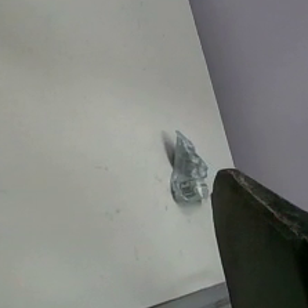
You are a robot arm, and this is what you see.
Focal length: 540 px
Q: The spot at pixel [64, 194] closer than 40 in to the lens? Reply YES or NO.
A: YES
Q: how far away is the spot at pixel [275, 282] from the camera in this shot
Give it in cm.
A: around 10.6 cm
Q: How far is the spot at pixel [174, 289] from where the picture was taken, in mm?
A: around 655 mm
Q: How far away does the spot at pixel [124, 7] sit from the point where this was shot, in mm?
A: around 750 mm
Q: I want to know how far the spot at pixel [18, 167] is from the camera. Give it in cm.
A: around 49.7 cm
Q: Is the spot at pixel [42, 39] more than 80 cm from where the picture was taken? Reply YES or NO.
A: NO
